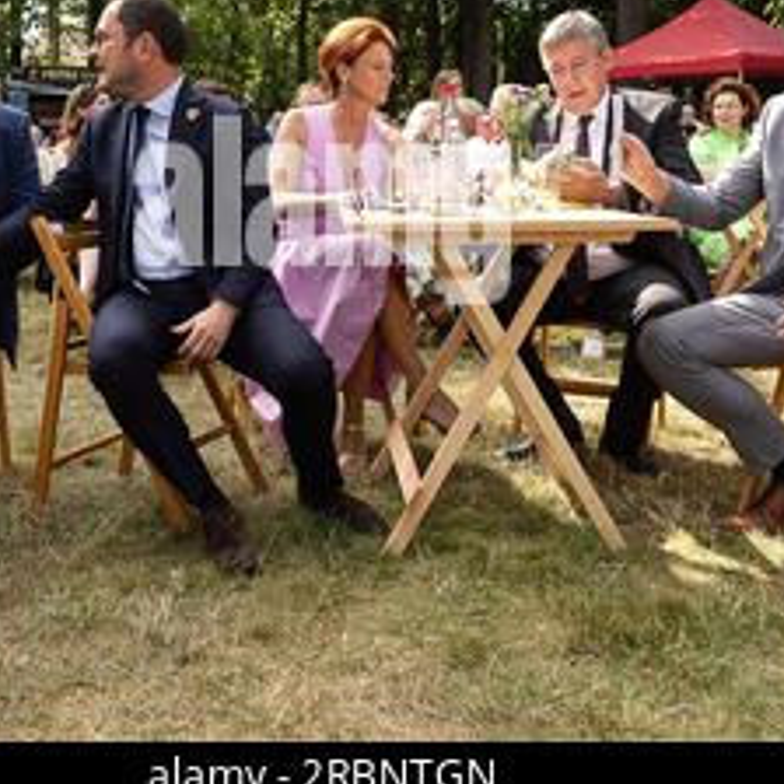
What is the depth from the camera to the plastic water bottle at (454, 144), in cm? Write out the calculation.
Opposite edges: (453, 80), (453, 210)
Real size across the view ≈ 36.4 cm
Size in the image = 210 − 80 = 130 px
Focal length ≈ 1170 px
Depth = focal length × real size / size in the image = 1170 × 36.4 / 130 = 327.6 cm
